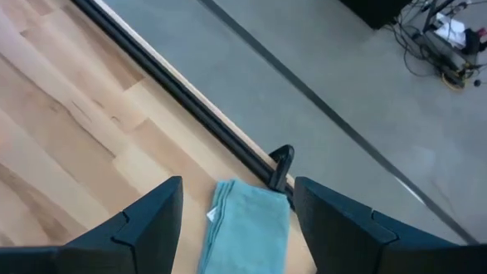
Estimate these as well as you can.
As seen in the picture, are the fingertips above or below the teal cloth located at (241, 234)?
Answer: above
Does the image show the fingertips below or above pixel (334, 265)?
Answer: above
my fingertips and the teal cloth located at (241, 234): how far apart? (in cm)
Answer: 29.1
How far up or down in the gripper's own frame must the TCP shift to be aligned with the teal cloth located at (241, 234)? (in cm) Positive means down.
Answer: 19.8
